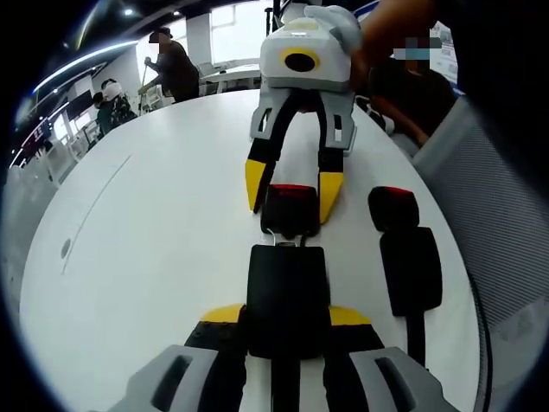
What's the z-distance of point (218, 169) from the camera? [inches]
~9 in
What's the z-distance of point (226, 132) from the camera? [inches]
~12 in
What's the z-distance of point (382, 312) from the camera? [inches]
~4 in
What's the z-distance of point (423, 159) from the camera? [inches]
~9 in
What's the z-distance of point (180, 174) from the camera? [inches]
~9 in
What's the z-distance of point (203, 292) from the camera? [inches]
~5 in
